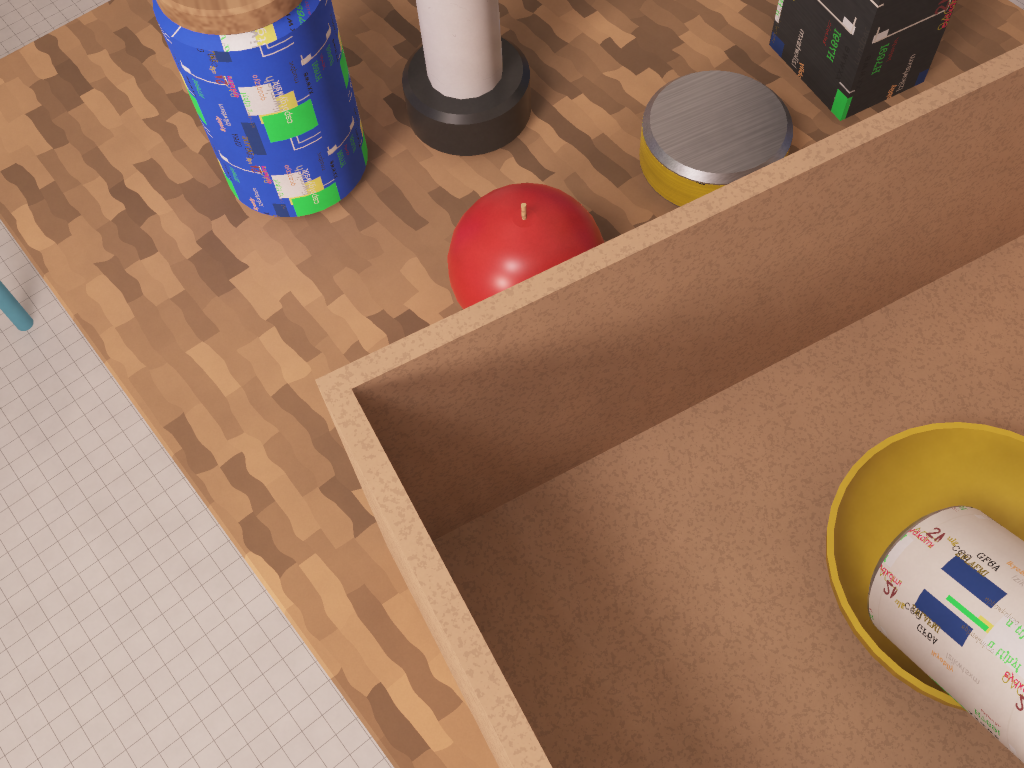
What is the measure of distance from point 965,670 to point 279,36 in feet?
1.33

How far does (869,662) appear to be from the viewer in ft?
1.56

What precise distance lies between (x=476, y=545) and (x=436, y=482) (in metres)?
0.06

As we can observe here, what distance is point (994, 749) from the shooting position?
0.46m

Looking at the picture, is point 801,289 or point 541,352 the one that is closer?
point 541,352

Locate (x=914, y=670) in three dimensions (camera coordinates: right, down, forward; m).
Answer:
(0.176, 0.125, 0.458)

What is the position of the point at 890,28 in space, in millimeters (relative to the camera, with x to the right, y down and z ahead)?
(209, -196, 579)

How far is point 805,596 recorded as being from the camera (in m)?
0.49

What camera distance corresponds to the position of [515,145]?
63.6 centimetres

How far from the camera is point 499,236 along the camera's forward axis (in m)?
0.51

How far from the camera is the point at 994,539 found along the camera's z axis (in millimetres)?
411

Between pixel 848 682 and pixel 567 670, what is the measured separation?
0.415 ft

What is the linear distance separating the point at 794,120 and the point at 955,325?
0.536ft

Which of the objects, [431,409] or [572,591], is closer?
[431,409]

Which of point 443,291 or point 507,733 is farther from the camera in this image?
point 443,291

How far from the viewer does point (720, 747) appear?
461 millimetres

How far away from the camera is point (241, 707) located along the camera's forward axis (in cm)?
141.2
